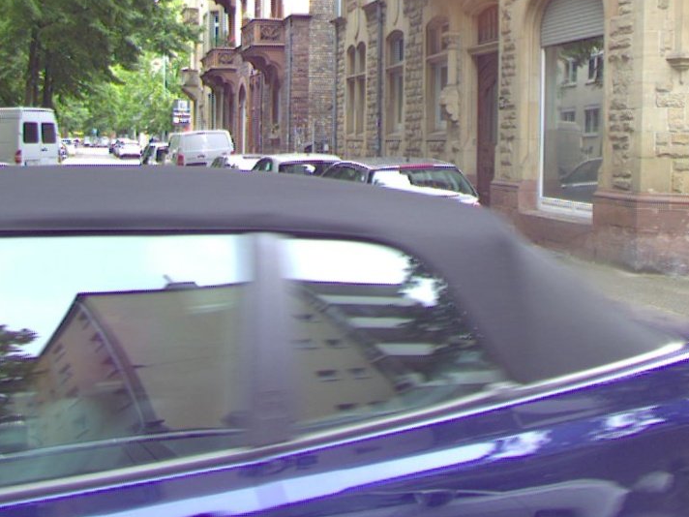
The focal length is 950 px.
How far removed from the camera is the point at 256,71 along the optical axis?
35.5 meters

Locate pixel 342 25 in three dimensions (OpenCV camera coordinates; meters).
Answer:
(-0.05, -5.73, 23.97)

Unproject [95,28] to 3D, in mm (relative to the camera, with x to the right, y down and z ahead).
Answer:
(-9009, -7981, 33684)

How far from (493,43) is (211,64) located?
28.6 m

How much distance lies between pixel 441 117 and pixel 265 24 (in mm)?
15597

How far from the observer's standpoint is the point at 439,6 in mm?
17260

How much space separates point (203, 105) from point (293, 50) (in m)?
22.8

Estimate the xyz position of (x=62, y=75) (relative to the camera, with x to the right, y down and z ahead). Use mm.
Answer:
(-12683, -7905, 42079)

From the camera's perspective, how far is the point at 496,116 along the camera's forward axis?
15091 millimetres

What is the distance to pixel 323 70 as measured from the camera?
30.7m

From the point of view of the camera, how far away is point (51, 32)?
35609 mm

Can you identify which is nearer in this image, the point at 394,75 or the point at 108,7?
the point at 394,75

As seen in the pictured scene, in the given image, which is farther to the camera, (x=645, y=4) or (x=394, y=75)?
(x=394, y=75)

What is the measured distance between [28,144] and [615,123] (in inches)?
875

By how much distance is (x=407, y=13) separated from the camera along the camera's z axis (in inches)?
747

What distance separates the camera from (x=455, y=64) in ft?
54.8

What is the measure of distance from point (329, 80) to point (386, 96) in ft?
13.7

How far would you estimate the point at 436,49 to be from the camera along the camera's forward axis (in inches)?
697

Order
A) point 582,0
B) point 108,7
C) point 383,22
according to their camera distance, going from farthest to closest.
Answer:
point 108,7, point 383,22, point 582,0

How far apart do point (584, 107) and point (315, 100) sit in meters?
16.7

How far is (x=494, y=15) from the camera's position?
1509 centimetres

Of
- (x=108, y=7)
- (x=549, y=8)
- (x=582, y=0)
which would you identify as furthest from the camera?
(x=108, y=7)

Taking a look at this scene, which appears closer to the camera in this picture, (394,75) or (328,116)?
(394,75)
